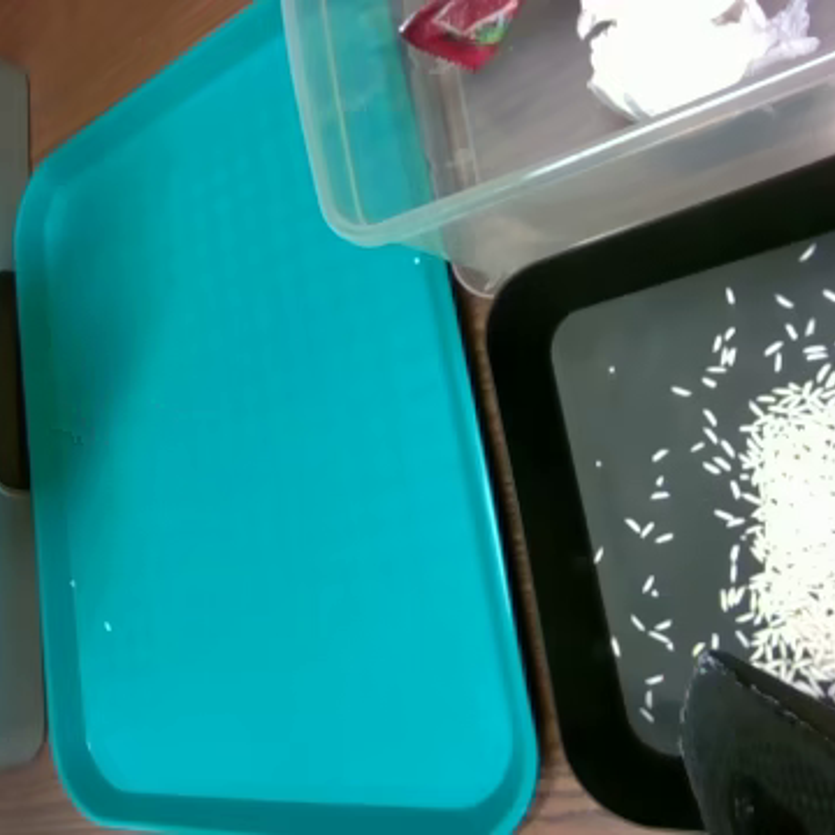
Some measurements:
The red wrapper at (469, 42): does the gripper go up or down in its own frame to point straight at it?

up

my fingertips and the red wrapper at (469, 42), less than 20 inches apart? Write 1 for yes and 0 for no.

1

